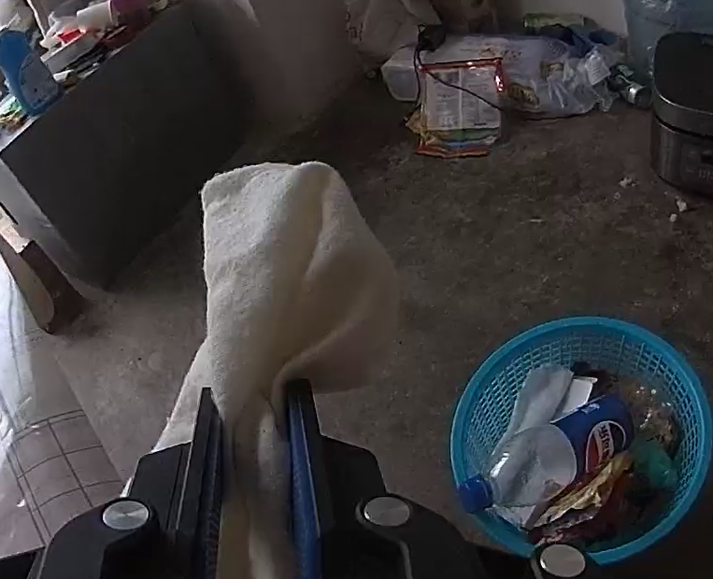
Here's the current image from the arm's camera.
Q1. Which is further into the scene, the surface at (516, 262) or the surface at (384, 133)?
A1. The more distant is the surface at (384, 133).

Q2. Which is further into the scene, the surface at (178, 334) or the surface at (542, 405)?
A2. The more distant is the surface at (178, 334).

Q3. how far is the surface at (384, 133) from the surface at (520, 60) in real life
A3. About 14.2 inches.

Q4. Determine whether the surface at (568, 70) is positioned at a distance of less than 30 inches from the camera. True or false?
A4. false

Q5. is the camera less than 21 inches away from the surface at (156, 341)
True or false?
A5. false

